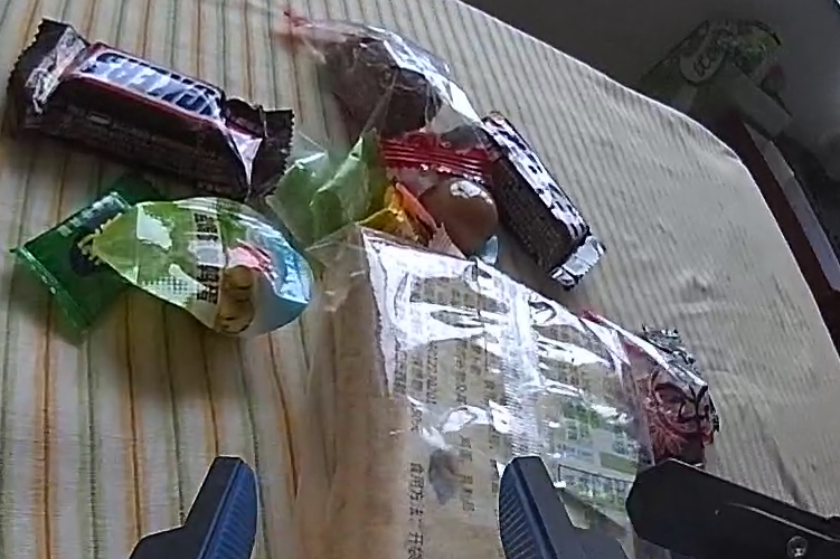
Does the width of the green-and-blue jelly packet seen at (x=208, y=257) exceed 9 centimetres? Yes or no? No
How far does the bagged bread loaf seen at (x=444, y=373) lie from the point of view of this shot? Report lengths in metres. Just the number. 0.15
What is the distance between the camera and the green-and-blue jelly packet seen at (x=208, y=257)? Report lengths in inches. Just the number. 6
